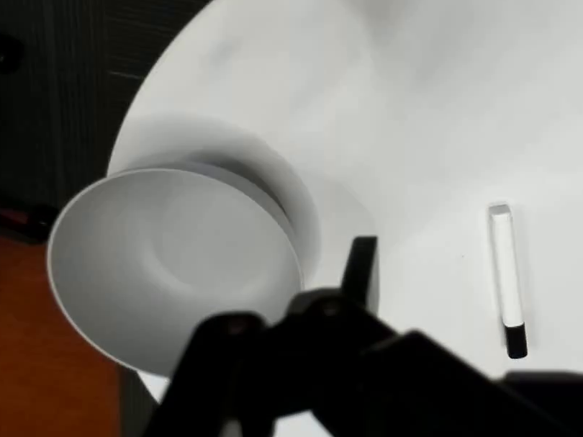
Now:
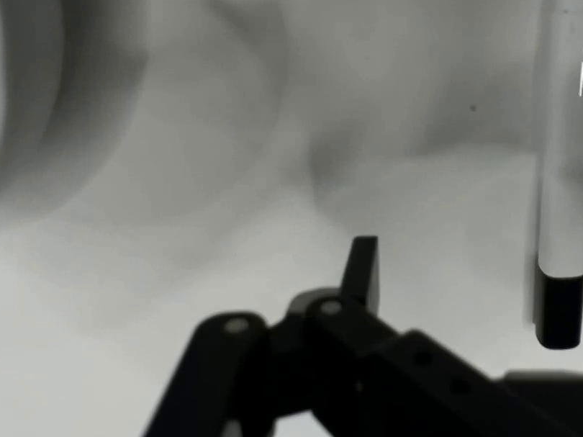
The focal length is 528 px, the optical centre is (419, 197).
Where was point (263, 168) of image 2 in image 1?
hidden
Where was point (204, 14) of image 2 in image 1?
[339, 233]
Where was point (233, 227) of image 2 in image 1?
hidden
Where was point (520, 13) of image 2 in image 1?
[472, 217]
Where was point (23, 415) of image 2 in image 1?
hidden
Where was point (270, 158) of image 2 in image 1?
hidden
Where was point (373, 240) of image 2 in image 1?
on the gripper
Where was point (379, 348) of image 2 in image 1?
on the gripper
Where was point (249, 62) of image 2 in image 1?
hidden
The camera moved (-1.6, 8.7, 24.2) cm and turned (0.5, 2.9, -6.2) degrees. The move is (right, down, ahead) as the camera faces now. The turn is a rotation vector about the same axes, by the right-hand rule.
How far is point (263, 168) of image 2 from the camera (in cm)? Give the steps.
In image 1: hidden, so can't triangulate
Estimated depth ≈ 20.2 cm
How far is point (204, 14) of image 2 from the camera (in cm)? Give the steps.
In image 1: (339, 233)
Lens distortion: small
Corrected for the turn = (339, 233) rotated by (-0.5, -2.9, 6.2) degrees = (308, 228)
Disparity in y = 228 - 14 = 214 px
Pixels from centre = 228 - 197 = 31 px
Depth = (focal length * move down - pixels from centre * move ahead) / disparity = (528 * 8.7 - 31 * 24.2) / 214 = (4593.6 - 750.2) / 214 = 3843.4 / 214 = 18.0 cm
